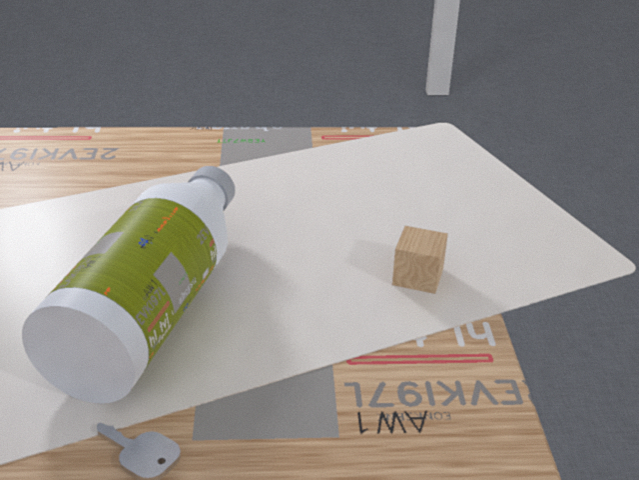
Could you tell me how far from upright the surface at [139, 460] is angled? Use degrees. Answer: 90 deg.
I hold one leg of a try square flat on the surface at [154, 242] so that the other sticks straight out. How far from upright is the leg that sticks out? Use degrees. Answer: 24 deg.
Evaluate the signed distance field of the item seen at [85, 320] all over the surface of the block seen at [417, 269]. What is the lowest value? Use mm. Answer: 101 mm.
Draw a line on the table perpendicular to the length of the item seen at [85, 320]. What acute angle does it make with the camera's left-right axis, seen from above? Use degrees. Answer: 16 deg.
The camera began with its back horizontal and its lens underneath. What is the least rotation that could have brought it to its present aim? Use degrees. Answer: 56 deg.
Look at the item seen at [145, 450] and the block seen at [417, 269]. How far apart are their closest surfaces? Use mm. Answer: 176 mm.
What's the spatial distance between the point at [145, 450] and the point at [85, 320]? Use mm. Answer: 68 mm.
